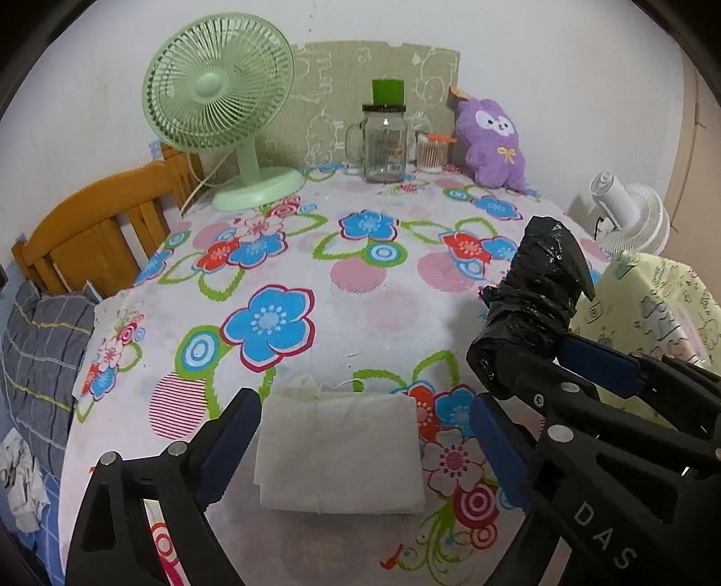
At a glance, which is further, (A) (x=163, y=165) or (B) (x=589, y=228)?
(B) (x=589, y=228)

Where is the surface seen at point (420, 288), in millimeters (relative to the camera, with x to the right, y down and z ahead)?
(52, -25, 250)

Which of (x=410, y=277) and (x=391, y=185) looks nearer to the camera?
(x=410, y=277)

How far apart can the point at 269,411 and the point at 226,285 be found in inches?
6.49

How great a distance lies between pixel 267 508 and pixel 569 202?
97.0 cm

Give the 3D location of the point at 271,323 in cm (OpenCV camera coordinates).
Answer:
(-7.7, 0.7, 22.4)

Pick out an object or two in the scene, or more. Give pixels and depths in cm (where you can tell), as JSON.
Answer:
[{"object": "flowered tablecloth", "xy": [360, 280], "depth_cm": 25.8}, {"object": "roll", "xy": [532, 310], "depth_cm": 12.0}, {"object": "purple plush toy", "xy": [493, 142], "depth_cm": 40.5}, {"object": "green desk fan", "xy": [221, 112], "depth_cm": 24.9}, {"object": "folded white cloth", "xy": [340, 450], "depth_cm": 13.1}, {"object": "glass jar", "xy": [383, 144]}]

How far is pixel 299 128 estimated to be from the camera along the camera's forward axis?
1.512ft

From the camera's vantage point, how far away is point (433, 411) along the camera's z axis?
0.169m

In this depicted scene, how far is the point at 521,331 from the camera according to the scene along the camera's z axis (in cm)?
11.7

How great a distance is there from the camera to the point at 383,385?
0.603ft

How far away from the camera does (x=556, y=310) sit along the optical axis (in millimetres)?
117

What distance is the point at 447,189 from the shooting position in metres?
0.425

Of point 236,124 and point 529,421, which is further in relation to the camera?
point 236,124

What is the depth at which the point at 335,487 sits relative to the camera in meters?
0.121

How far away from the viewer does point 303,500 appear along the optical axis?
11.7 centimetres

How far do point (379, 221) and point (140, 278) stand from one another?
1.087 feet

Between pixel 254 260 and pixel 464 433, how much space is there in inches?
10.41
